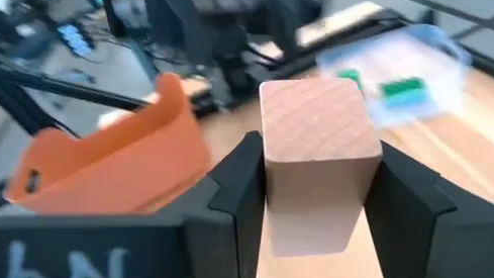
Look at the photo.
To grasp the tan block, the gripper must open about 0.03 metres.
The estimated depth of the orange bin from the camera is 0.44 metres.
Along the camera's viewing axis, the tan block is 0.08 metres out.
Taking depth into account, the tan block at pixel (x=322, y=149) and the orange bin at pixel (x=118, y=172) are 0.43 metres apart.
